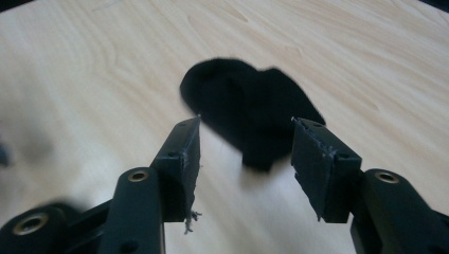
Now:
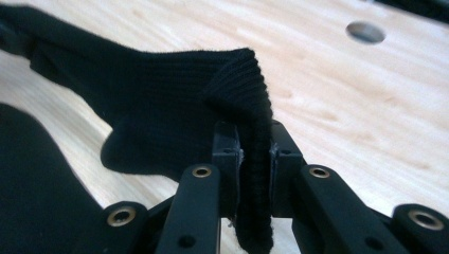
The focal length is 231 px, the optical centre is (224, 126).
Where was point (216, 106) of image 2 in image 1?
moved
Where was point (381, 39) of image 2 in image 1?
out of view
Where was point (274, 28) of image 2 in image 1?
[437, 114]
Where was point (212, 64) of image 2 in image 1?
moved
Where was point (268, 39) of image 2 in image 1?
[428, 136]
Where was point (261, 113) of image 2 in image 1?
moved
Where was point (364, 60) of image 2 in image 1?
out of view
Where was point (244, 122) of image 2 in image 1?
moved
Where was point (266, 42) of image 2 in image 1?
[425, 142]
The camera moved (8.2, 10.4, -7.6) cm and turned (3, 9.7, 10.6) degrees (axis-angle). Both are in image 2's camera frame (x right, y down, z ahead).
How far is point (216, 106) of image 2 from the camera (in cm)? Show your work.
In image 1: it moved, so can't triangulate
Depth by eye ≈ 9.9 cm
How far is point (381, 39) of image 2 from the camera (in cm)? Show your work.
In image 1: out of view, so can't triangulate
Depth by eye ≈ 30.4 cm
